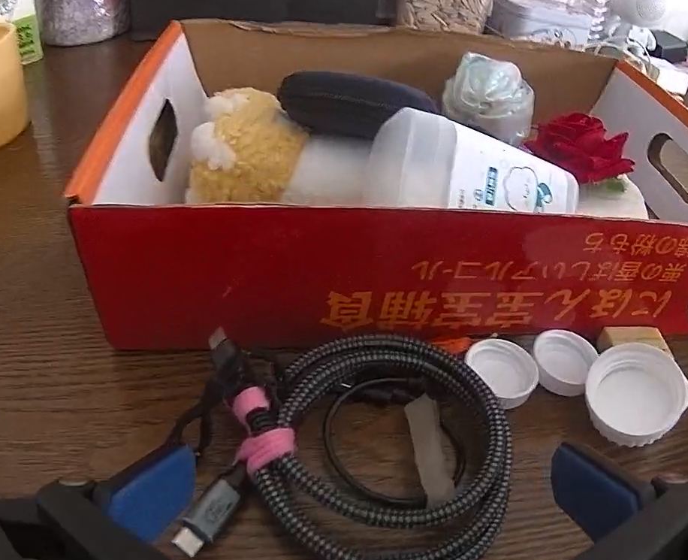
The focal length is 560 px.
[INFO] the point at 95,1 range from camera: 0.500 m.
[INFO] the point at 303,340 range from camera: 0.219 m.
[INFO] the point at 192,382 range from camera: 0.209 m.
